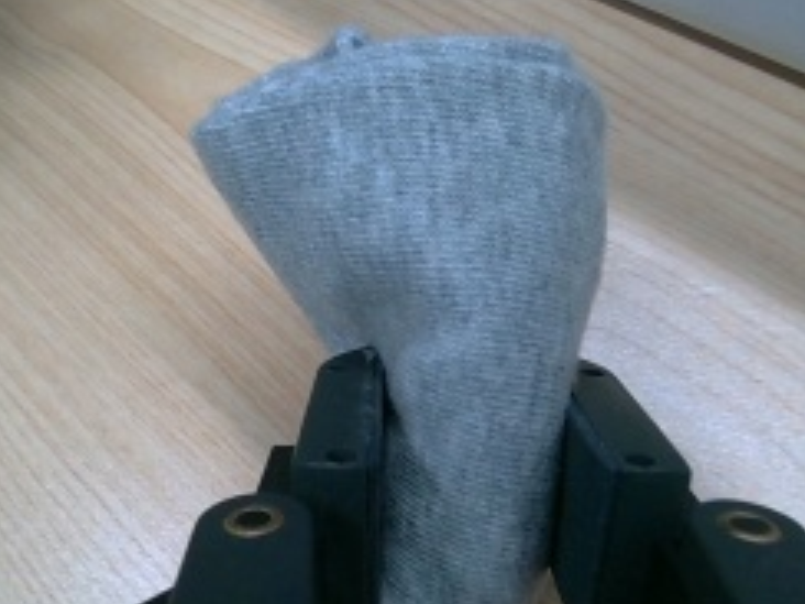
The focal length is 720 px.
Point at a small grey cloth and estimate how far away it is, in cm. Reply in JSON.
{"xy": [400, 156], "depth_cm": 7.8}
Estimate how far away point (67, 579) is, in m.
0.127
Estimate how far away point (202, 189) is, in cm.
16.1
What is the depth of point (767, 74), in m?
0.144
